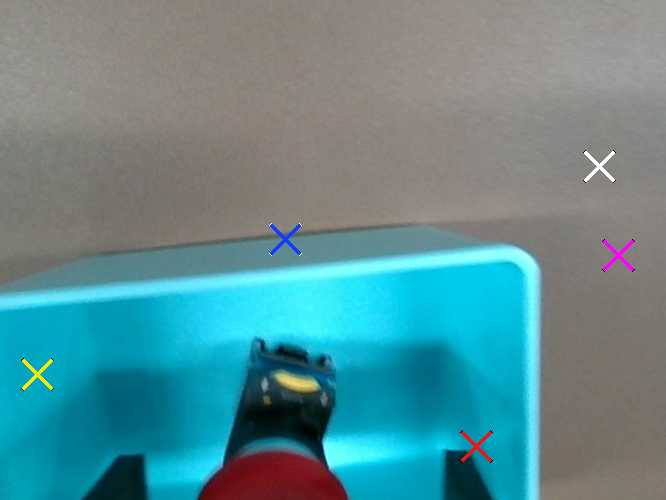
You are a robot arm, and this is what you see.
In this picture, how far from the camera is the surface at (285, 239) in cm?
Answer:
19.5cm.
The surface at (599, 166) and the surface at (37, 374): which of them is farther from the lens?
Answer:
Probably the surface at (599, 166).
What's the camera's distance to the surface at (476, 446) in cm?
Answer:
It's about 18.5cm away.
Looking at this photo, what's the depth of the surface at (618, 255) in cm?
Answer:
I'd say 21.0cm.
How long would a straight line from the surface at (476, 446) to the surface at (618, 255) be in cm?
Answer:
Estimated: 8.9cm.
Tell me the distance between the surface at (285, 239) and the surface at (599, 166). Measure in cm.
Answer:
Roughly 11.4cm in a straight line.
